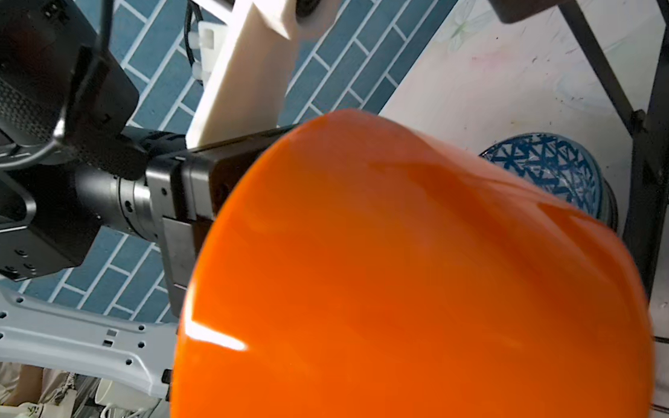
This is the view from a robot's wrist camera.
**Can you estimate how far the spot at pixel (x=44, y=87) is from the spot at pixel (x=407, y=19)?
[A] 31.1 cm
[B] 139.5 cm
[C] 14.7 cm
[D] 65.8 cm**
D

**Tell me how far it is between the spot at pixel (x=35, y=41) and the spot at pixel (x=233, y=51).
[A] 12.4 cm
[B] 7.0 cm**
B

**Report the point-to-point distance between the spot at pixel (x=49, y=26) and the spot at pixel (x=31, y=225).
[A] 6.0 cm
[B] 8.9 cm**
B

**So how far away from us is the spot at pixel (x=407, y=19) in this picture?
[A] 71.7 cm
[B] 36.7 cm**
A

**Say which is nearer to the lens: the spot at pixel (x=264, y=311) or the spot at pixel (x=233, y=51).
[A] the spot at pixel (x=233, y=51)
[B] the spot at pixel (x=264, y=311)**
B

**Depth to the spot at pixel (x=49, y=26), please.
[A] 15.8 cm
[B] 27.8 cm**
A

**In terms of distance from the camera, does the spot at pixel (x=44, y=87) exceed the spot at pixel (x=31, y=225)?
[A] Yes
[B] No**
B

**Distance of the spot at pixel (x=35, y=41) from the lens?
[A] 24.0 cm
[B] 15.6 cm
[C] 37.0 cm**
B

